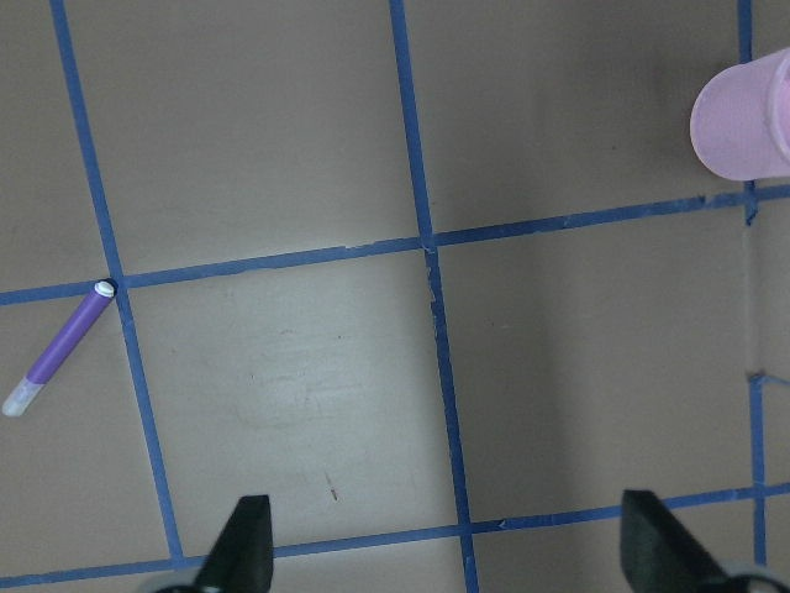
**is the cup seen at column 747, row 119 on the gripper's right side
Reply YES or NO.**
YES

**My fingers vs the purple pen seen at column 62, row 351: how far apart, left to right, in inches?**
10.7 in left

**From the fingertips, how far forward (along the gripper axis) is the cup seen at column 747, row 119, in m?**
0.205 m

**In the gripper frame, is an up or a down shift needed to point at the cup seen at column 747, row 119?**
up

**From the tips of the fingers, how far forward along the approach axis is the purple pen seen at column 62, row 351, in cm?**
27.5 cm

